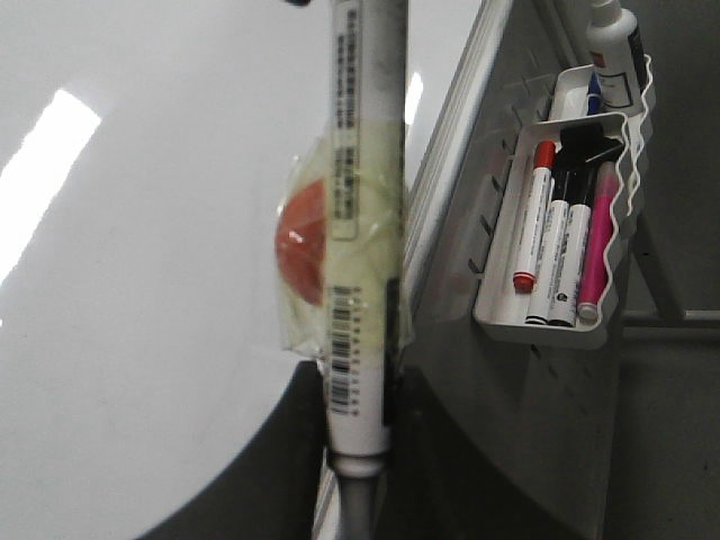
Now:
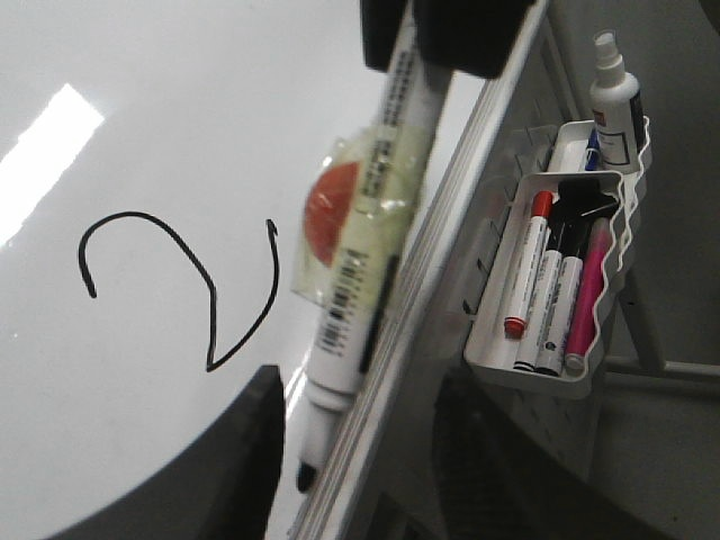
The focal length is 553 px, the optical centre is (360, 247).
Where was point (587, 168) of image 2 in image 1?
[589, 113]
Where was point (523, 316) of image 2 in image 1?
[532, 270]
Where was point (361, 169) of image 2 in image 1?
moved
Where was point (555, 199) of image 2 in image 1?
[557, 148]
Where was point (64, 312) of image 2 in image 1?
[45, 293]
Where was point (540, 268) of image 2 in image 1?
[547, 219]
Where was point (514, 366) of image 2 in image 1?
[526, 320]
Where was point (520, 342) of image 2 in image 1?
[530, 296]
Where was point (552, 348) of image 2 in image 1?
[564, 299]
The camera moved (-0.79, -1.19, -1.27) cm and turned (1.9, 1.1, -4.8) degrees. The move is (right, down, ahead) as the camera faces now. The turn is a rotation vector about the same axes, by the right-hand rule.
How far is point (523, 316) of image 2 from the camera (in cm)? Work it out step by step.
Same point in image 1: (532, 270)
Lens distortion: small
Without the rotation = (532, 270) rotated by (-1.9, -1.1, 4.8) degrees = (518, 302)
Disparity in y = 302 - 316 = -14 px
Pixels from centre = 302 - 247 = 55 px
Depth = (focal length * move down - pixels from centre * move ahead) / disparity = (553 * (-1.19) - 55 * (-1.27)) / (-14) = (-658.07 - (-69.85)) / (-14) = -588.22 / (-14) = 42.0 cm
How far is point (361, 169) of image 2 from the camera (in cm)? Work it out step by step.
Same point in image 1: it moved, so can't triangulate
Depth ~ 12.9 cm
